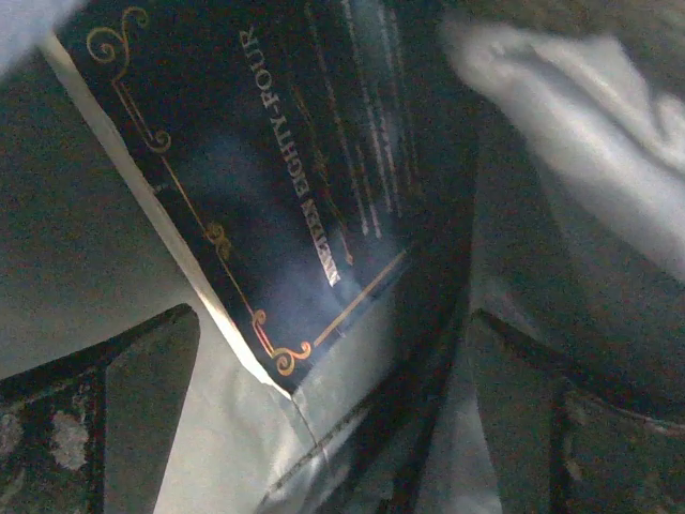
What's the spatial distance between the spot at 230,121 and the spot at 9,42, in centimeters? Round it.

5 centimeters

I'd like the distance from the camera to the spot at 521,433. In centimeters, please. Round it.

10 centimeters

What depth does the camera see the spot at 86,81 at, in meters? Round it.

0.11 meters

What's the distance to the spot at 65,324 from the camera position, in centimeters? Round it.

14 centimeters

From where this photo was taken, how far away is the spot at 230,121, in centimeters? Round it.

13 centimeters

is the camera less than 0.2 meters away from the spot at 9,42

yes

